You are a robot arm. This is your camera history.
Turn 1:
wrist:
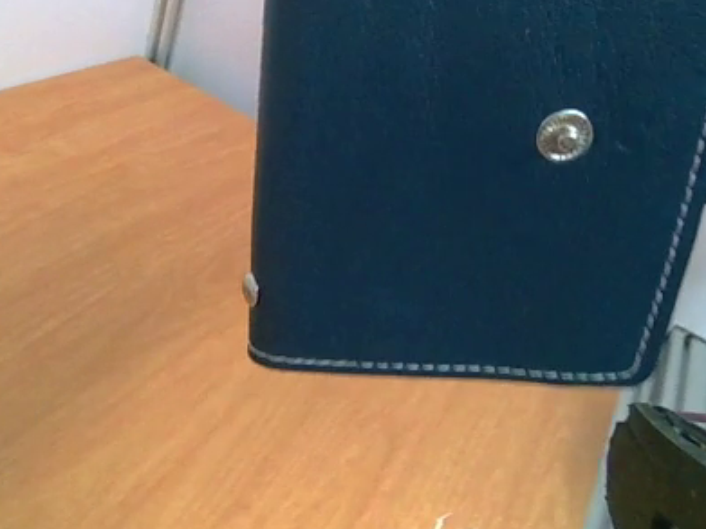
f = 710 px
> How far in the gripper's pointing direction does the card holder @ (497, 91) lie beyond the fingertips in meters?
0.040
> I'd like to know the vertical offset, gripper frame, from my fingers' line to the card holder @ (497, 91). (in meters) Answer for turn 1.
0.037 up
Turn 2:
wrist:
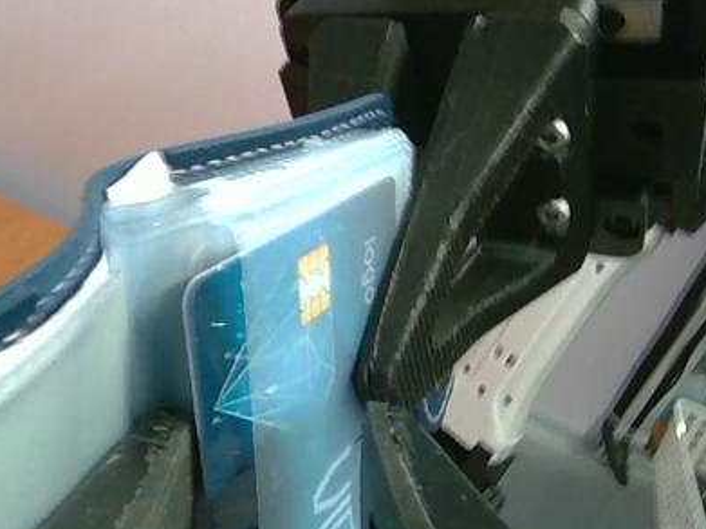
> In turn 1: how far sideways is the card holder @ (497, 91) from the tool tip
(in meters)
0.035 right
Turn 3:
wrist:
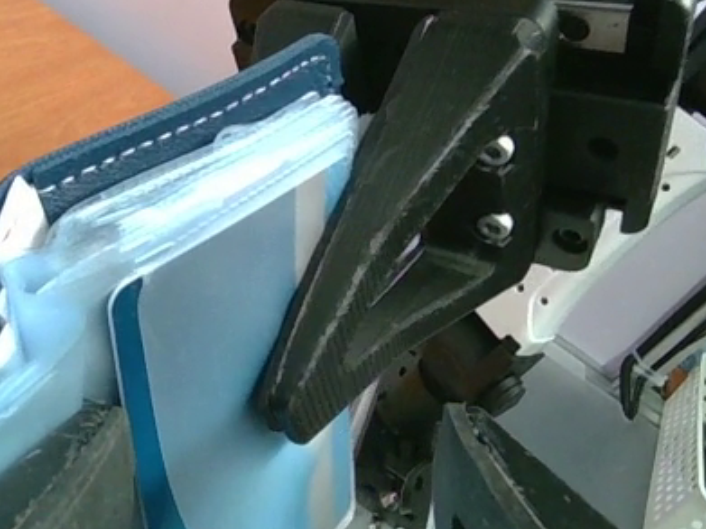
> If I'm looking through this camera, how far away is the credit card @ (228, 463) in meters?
0.113
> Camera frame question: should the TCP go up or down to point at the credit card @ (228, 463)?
down
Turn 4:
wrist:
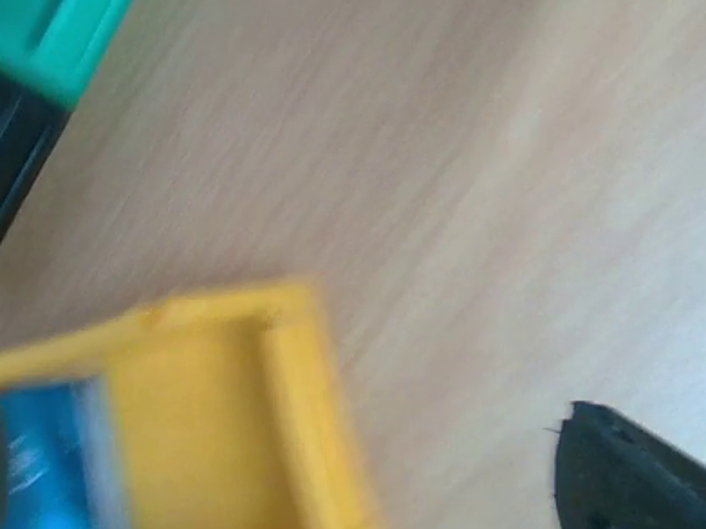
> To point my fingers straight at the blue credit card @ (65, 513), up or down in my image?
down
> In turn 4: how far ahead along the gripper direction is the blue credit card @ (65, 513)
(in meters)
0.142
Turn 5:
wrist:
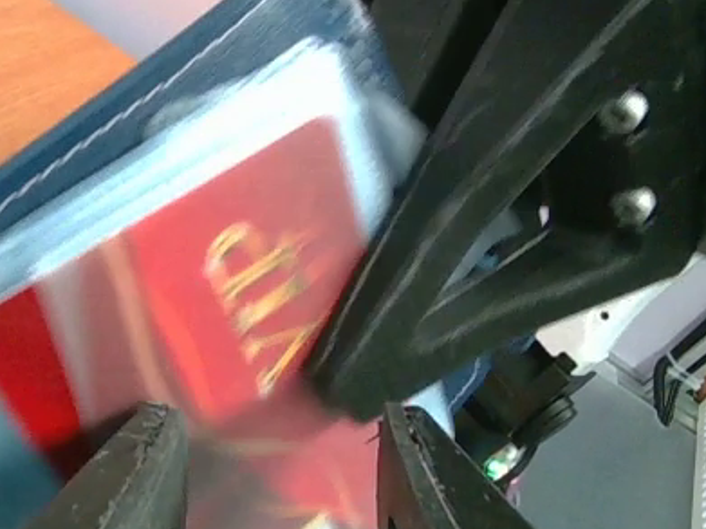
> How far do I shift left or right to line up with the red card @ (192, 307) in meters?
0.011 left
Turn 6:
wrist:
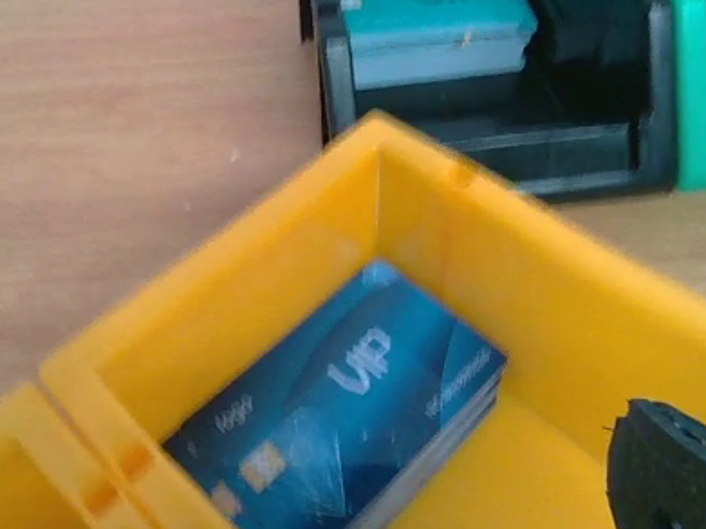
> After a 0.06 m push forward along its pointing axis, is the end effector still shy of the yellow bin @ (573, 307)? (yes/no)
Yes
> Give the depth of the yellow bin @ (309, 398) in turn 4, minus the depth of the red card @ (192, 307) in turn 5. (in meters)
0.200
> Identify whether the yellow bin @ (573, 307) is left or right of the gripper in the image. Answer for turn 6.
right
